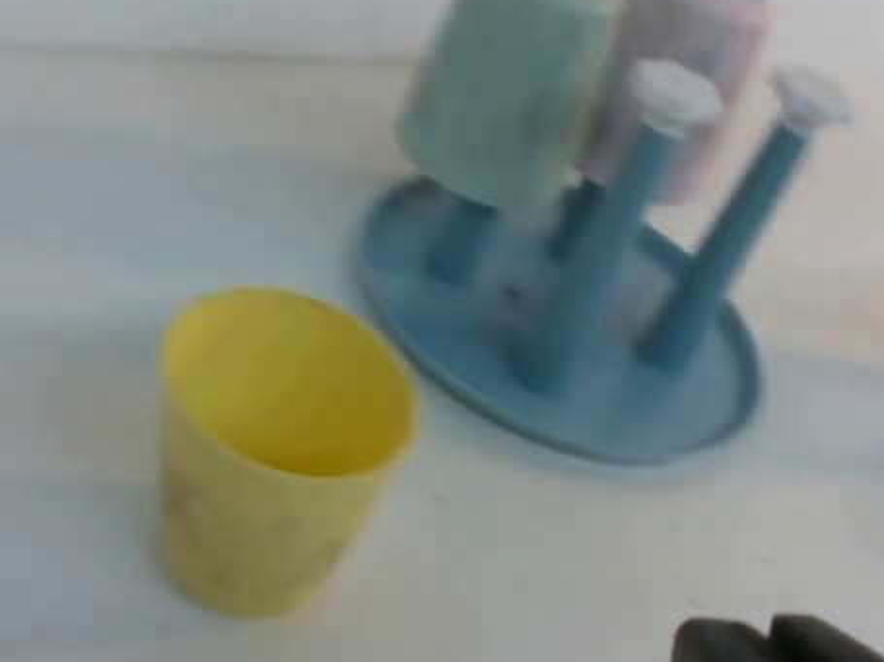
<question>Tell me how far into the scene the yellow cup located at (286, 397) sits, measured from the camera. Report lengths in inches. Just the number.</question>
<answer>15.0</answer>
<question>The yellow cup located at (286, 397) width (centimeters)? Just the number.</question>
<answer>7.0</answer>
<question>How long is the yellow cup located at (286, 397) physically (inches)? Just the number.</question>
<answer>4.1</answer>
